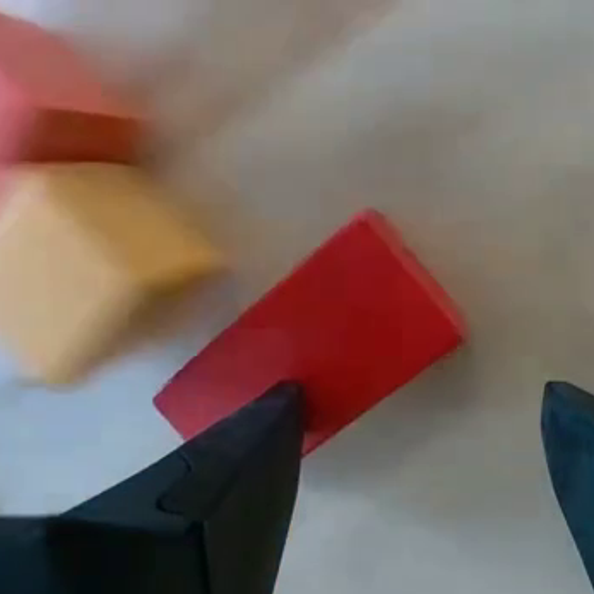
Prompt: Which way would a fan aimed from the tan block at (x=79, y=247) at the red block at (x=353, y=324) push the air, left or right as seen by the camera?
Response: Right

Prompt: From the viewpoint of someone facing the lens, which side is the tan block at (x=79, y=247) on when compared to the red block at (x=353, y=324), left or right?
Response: Right

